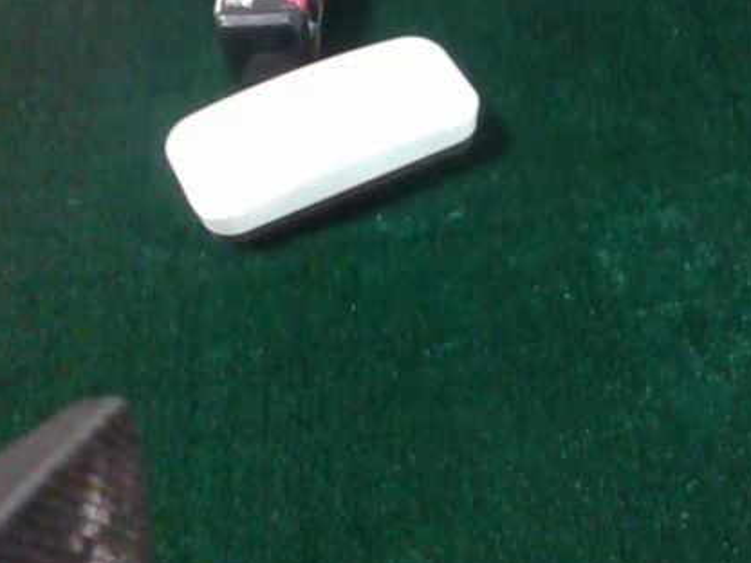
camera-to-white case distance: 0.474 metres
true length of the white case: 0.130 metres
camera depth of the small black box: 0.508 metres
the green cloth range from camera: 0.434 metres
